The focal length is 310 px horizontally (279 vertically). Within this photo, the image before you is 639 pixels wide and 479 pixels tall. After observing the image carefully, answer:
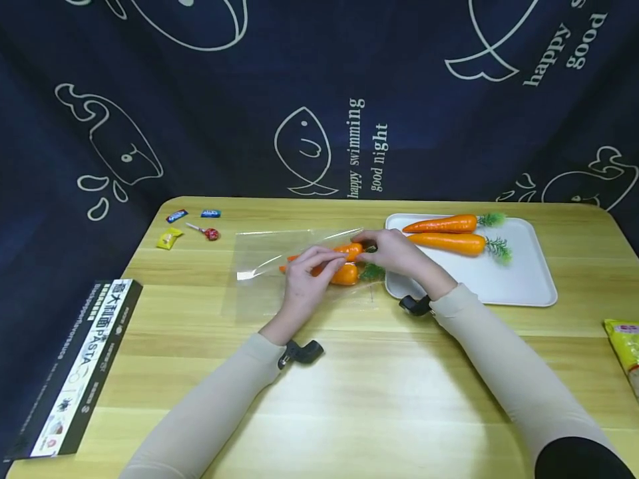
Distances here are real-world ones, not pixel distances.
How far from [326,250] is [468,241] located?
0.284 meters

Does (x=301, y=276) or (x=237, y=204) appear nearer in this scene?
(x=301, y=276)

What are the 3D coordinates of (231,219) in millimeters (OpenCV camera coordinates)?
(-191, -50, 705)

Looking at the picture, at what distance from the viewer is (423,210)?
0.659 m

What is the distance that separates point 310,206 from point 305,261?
23.8 centimetres

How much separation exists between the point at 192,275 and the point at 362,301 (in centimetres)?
33.0

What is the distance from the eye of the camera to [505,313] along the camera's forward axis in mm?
511

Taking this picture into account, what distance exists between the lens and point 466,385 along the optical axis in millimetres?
456

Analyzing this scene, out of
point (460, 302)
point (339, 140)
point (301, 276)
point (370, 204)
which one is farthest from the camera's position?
point (370, 204)

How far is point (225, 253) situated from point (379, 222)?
0.321 meters

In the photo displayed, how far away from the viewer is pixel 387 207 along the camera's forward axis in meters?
0.679

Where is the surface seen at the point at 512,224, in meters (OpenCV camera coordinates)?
(0.393, -0.033, 0.604)

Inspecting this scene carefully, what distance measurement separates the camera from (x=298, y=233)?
2.054 feet

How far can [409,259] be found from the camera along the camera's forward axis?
0.474m

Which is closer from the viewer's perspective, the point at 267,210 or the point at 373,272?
the point at 373,272

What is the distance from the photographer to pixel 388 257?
0.492m

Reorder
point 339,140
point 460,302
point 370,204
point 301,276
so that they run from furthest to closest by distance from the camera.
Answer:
point 370,204 → point 339,140 → point 301,276 → point 460,302

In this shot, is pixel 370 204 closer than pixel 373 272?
No

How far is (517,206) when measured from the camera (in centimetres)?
65.4

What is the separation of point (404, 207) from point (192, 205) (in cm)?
47.6

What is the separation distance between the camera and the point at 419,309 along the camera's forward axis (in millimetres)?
481

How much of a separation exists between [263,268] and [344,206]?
23.1 centimetres

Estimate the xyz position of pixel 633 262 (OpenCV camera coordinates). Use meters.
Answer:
(0.604, 0.049, 0.550)
